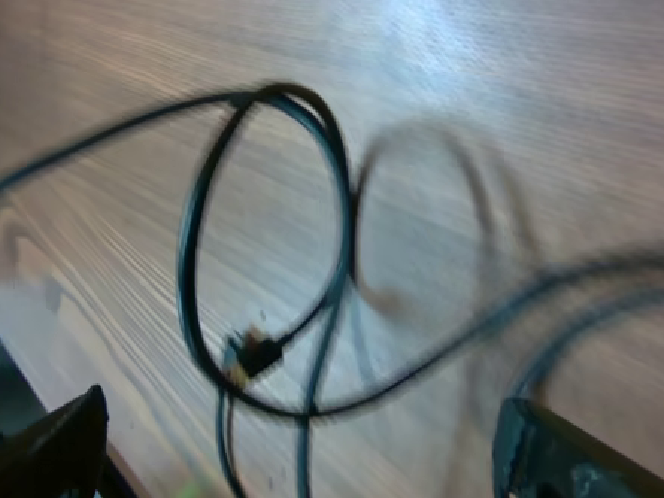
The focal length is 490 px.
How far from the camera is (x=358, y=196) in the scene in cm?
23.8

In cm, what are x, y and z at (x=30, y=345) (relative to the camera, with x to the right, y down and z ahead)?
(-37.1, 11.9, 57.5)

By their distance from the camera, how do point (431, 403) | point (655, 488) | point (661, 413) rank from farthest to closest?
point (431, 403) > point (661, 413) > point (655, 488)

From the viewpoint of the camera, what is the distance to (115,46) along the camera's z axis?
1.210 ft

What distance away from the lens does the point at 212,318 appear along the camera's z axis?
0.326 meters

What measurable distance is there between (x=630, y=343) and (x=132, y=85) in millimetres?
354

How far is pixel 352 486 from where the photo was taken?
0.863ft

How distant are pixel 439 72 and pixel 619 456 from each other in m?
0.169

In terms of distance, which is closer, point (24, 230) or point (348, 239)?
point (348, 239)

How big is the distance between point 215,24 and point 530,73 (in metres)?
0.195

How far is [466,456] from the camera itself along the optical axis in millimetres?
218

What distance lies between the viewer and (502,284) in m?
0.198

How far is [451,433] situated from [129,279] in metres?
0.288

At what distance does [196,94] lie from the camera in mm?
310

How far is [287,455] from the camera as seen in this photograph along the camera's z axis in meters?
0.294

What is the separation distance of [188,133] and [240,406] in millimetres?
186

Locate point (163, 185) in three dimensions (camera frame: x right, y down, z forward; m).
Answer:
(-0.123, -0.046, 0.346)

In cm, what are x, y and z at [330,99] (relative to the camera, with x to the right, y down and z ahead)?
(-0.1, -7.5, 24.3)

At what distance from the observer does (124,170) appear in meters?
0.380

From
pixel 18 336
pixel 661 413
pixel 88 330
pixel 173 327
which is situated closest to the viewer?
pixel 661 413

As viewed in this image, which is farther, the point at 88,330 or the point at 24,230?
the point at 24,230

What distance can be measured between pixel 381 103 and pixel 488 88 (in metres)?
0.050
